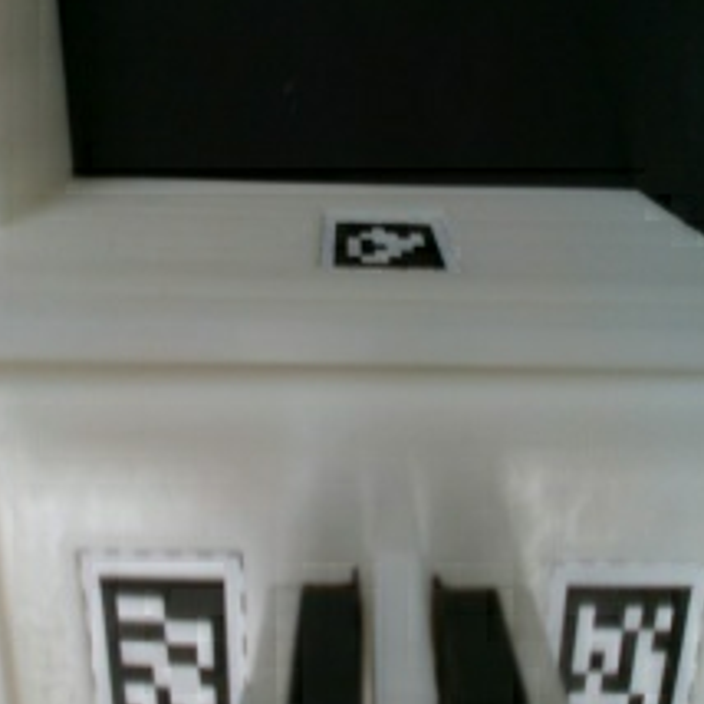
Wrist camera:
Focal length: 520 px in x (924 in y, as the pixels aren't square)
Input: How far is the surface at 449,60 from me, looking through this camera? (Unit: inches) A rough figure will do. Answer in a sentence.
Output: Seen from the camera, the surface at 449,60 lies at a depth of 5 in.
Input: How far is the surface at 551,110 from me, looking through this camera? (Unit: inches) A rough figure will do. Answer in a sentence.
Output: Seen from the camera, the surface at 551,110 lies at a depth of 5 in.
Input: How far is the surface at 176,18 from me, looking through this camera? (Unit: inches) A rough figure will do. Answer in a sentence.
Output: Seen from the camera, the surface at 176,18 lies at a depth of 5 in.
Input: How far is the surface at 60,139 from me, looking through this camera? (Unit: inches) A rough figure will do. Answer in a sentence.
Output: Seen from the camera, the surface at 60,139 lies at a depth of 5 in.
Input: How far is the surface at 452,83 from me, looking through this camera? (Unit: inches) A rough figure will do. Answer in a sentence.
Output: Seen from the camera, the surface at 452,83 lies at a depth of 5 in.
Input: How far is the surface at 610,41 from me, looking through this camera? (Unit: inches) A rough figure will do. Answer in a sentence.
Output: Seen from the camera, the surface at 610,41 lies at a depth of 5 in.
